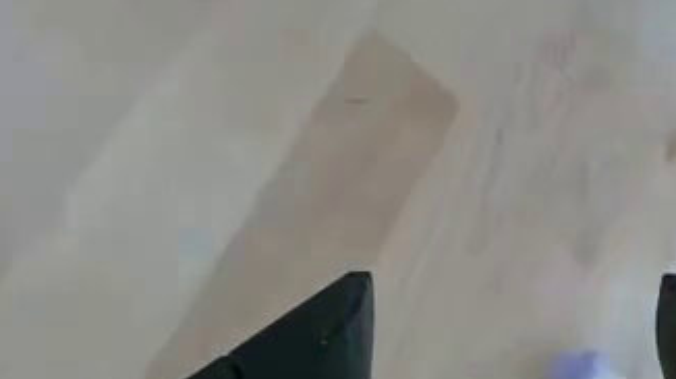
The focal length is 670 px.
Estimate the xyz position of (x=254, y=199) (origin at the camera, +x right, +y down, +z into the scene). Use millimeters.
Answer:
(-26, 3, 227)

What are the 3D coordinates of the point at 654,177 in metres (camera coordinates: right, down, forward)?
(0.154, -0.006, 0.307)

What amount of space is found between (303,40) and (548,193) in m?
0.122

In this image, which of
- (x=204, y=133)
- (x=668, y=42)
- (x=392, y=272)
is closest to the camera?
(x=204, y=133)

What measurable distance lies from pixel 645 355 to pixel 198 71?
23.0cm

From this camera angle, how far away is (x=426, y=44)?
0.259 meters

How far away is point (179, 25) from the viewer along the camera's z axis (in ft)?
0.728

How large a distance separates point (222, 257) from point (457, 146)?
10.0cm

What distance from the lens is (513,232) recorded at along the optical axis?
26.9cm

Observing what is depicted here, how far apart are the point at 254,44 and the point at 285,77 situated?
15mm

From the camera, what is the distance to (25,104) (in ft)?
0.666

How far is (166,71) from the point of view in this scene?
21.9cm

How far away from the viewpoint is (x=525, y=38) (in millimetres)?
280

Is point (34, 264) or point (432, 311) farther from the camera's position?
point (432, 311)

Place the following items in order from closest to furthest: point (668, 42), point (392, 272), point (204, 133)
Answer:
point (204, 133) < point (392, 272) < point (668, 42)

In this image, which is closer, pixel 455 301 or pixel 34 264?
pixel 34 264

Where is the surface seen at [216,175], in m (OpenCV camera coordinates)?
(-0.037, -0.005, 0.223)

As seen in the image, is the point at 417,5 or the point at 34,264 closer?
the point at 34,264

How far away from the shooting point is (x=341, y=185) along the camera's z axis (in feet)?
0.787

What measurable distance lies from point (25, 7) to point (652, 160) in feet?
0.863

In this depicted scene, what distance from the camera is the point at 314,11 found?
0.241 metres

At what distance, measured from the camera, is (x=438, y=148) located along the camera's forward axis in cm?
25.7

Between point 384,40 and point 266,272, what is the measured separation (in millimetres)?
96
